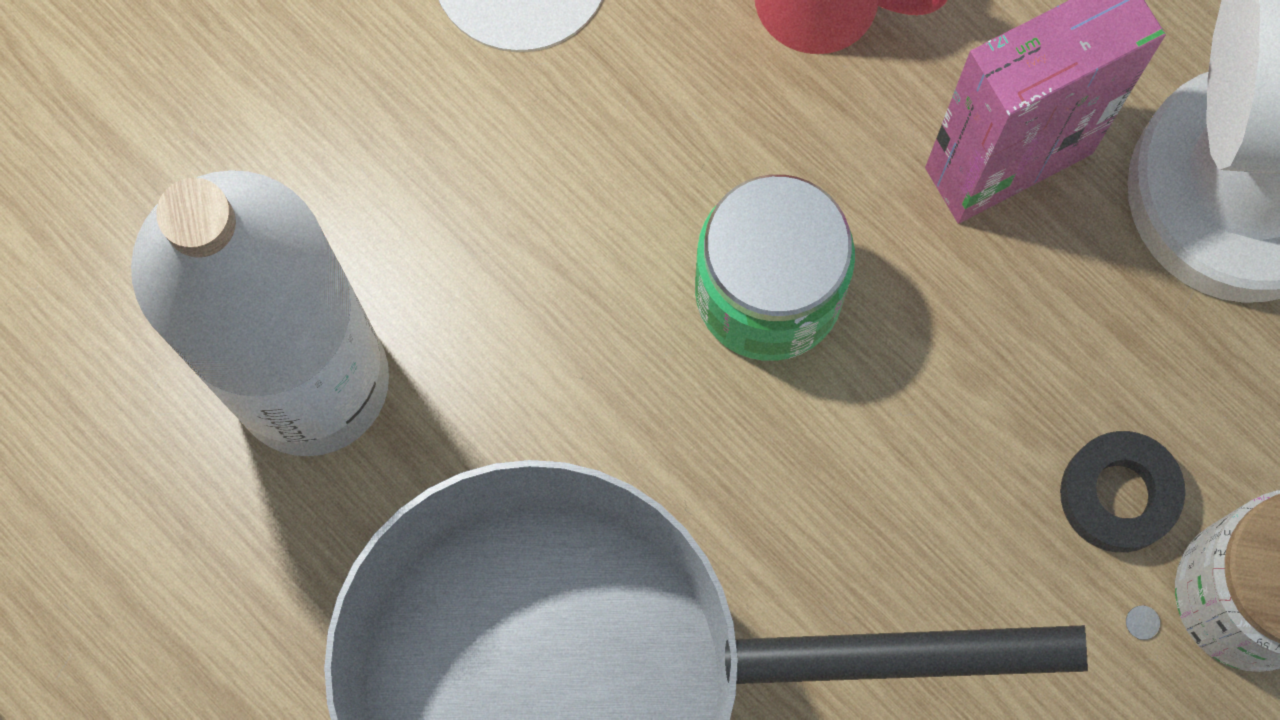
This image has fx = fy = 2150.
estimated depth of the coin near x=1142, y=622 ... 115.8 centimetres
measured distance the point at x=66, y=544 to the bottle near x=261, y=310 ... 30.1 centimetres
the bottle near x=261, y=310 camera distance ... 94.1 centimetres
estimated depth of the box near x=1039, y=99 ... 103.7 centimetres
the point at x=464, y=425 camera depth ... 118.7 centimetres
